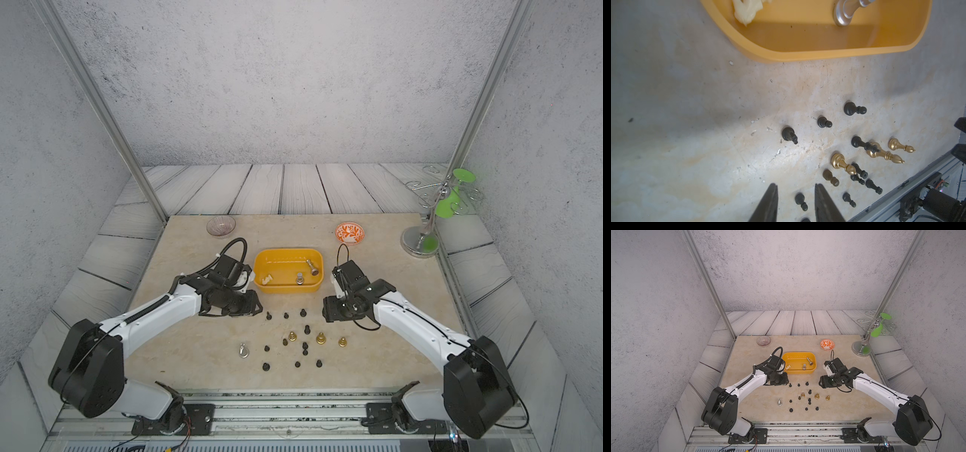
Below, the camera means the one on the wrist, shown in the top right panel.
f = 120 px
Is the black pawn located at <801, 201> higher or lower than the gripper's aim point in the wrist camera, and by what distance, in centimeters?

10.6 cm down

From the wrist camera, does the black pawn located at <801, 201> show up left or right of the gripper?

right

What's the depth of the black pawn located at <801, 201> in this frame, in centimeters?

19.0 cm

